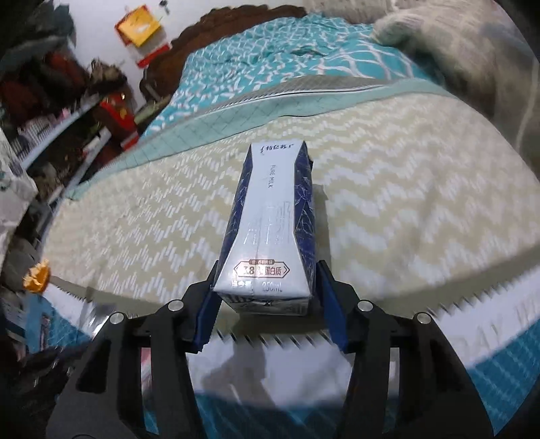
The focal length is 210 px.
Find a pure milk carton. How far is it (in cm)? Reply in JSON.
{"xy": [270, 233], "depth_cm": 10.3}
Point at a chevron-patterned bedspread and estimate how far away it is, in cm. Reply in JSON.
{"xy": [422, 203], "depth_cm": 13.4}
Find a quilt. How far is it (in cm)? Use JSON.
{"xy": [405, 189], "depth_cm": 14.8}
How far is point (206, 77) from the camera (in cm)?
83.9
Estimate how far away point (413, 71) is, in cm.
34.0
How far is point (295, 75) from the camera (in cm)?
45.0
